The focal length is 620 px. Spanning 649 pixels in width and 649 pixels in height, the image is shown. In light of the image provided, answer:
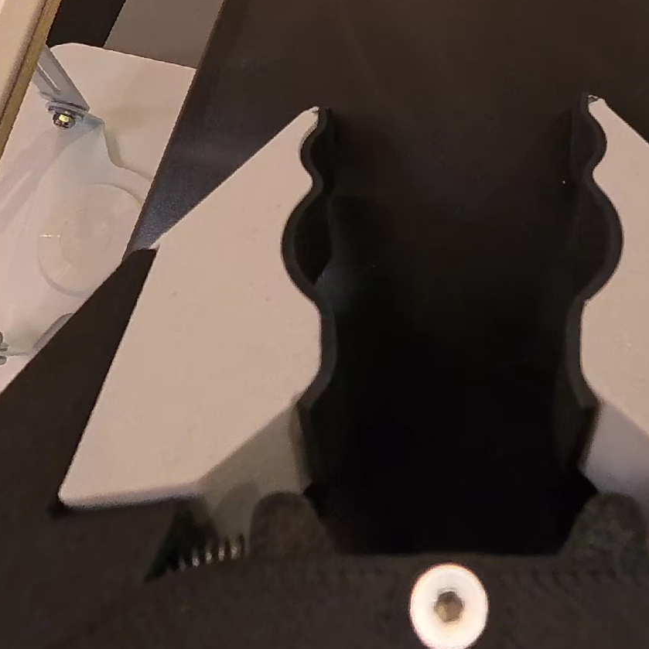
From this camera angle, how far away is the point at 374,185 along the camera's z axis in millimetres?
146

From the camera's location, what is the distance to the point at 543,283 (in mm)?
137

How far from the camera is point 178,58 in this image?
1.281 feet

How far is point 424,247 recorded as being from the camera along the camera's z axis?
143 millimetres

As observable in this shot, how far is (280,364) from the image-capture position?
0.079 metres
